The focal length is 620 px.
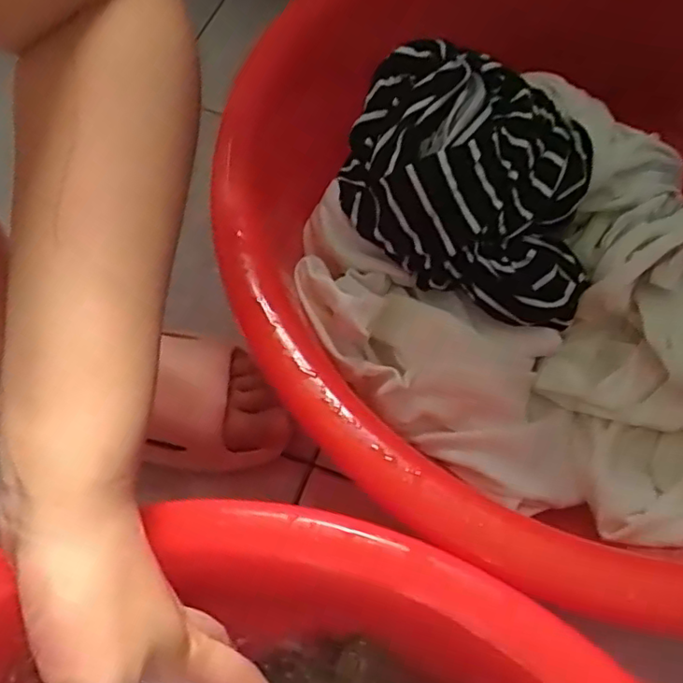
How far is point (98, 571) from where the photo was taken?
0.210 m

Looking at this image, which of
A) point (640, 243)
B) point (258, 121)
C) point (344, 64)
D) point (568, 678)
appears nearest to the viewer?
point (568, 678)

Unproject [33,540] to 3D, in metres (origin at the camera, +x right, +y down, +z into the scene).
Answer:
(-0.106, 0.068, 0.212)

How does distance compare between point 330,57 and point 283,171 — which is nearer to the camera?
point 330,57

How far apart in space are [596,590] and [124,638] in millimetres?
195

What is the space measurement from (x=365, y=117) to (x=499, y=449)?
0.789ft

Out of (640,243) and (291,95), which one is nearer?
(640,243)

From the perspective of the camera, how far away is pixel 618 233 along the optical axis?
0.394m

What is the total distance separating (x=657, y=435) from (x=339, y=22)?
48.1 cm

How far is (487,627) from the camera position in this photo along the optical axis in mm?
266

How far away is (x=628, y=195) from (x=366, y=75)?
14.25 inches

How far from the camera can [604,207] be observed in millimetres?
421

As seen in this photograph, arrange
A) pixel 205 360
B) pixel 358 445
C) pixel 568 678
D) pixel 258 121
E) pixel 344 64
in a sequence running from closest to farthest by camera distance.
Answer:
pixel 568 678 < pixel 358 445 < pixel 205 360 < pixel 344 64 < pixel 258 121

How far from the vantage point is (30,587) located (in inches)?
8.22

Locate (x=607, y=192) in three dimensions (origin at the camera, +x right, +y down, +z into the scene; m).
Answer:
(0.177, -0.099, 0.411)

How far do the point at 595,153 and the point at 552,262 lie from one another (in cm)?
8.0

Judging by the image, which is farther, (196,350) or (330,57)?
(330,57)

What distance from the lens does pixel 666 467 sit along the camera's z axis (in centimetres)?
41.4

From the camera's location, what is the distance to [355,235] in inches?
16.40

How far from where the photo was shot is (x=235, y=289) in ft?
1.141

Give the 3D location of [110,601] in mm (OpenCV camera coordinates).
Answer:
(-79, 89, 212)

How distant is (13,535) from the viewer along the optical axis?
22.2 centimetres

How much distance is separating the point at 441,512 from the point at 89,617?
15.5 cm
